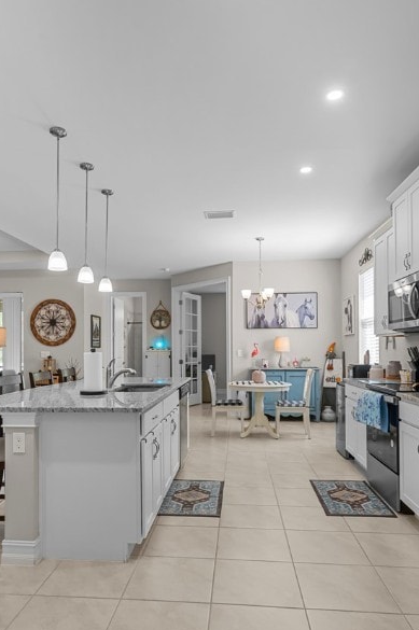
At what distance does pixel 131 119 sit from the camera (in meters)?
2.94

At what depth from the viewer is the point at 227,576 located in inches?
91.7

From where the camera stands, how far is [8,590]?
2163 mm

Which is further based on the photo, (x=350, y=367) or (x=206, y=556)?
(x=350, y=367)

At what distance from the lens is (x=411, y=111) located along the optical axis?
9.67 feet

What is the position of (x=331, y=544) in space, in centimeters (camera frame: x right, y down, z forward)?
(76, 144, 273)

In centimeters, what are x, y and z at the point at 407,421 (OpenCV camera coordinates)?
(138, 75, 311)

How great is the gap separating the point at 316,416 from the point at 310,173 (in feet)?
14.6

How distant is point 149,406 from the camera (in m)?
2.56

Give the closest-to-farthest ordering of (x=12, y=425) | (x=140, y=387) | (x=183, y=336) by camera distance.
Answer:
(x=12, y=425) < (x=140, y=387) < (x=183, y=336)

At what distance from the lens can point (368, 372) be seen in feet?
16.2

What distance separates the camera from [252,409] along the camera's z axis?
7.22m

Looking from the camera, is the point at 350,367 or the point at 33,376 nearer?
the point at 350,367

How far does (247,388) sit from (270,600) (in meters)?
3.78

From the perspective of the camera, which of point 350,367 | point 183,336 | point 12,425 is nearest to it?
point 12,425

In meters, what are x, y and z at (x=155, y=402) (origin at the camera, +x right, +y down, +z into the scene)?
(-0.34, 0.55, 2.74)

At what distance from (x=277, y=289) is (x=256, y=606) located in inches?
236

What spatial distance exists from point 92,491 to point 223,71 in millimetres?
2461

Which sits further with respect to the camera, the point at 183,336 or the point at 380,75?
the point at 183,336

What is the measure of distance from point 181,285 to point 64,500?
6.51m

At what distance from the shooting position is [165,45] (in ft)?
7.31

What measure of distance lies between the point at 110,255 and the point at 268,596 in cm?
582

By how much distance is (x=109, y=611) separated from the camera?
6.54 ft
